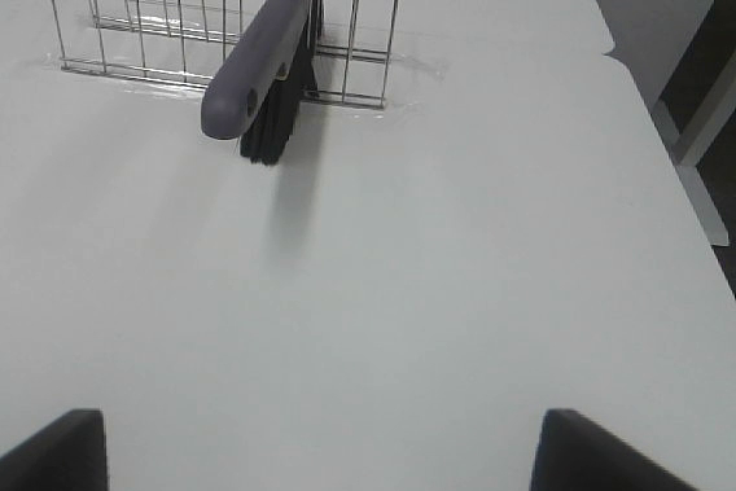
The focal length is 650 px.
- For the next grasp on the brush located at x=263, y=78, shift left or shift right?
- left
- Work out whether, in its camera frame, the gripper shifts up or down to point straight at the brush located at x=263, y=78.
- up
- Report the distance the brush located at x=263, y=78 lies ahead of the fingertips along the gripper's heading. (in cm)
- 31.2 centimetres
